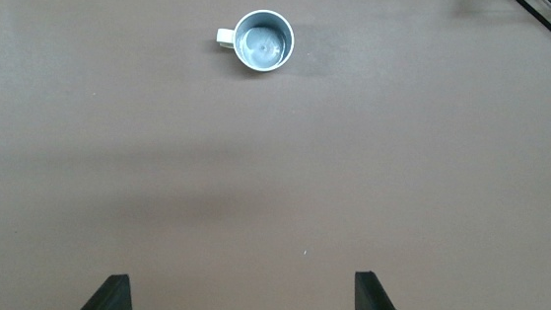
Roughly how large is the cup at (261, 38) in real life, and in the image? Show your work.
Physical size ≈ 9.1 cm
Edge pixels: (240, 21), (287, 59)
Size in pixels = √((287 − 240)² + (59 − 21)²) = 60 px
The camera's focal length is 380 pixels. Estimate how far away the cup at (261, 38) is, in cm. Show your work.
Depth = focal length × physical size ÷ size in pixels = 380 × 9.1 ÷ 60 = 57.6 cm
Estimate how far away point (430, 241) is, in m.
0.654
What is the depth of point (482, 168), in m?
0.638
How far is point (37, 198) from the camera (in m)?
0.640
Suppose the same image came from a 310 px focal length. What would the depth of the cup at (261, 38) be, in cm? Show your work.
Depth = focal length × physical size ÷ size in pixels = 310 × 9.1 ÷ 60 = 47.0 cm
